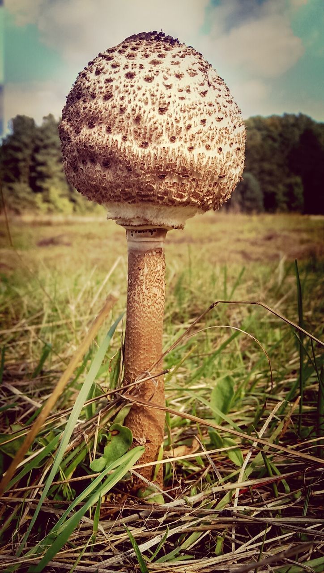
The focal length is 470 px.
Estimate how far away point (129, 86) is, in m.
0.154
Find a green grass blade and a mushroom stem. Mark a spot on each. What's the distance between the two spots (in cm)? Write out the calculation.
Green grass blade: pixel (72, 423), depth ≈ 15.6 cm
Mushroom stem: pixel (145, 338), depth ≈ 18.6 cm
Gap across the image ≈ 3.4 cm
Depth gap = 18.6 - 15.6 = 3.0 cm
Straight-line distance = √(gap across the image² + depth gap²) = √(3.4² + 3.0²) = 4.5 cm
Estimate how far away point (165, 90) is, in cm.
15.4
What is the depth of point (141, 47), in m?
0.164
